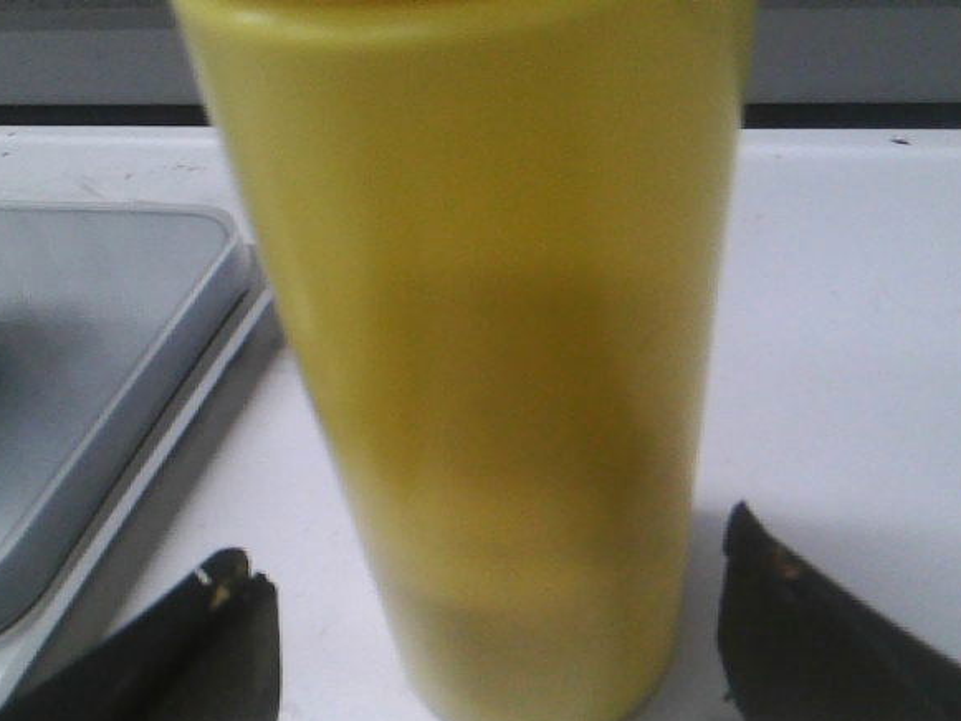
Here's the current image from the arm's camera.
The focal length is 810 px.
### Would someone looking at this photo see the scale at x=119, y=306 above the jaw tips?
yep

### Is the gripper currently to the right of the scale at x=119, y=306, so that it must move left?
yep

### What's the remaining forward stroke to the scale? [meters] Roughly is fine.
0.12

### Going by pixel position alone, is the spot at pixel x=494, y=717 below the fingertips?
yep

